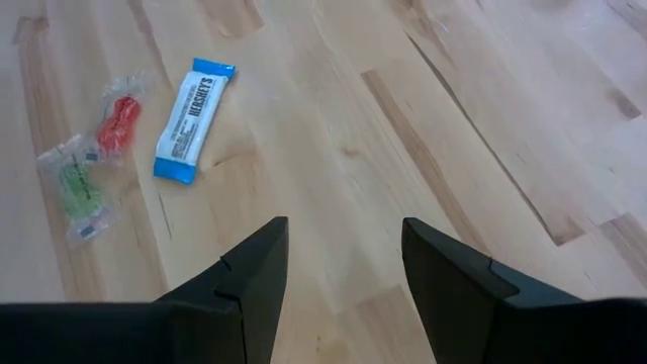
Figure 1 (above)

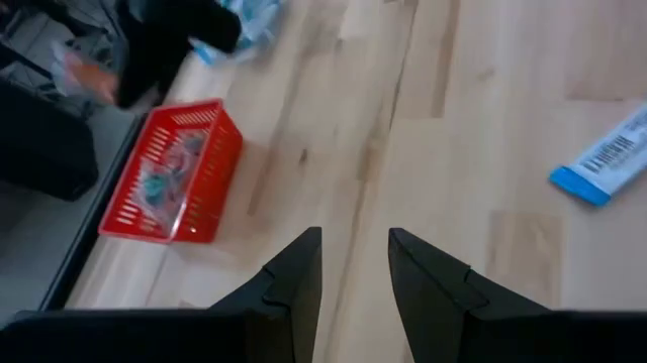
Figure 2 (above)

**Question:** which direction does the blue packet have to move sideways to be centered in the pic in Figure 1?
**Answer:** right

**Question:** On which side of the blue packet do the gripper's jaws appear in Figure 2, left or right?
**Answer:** left

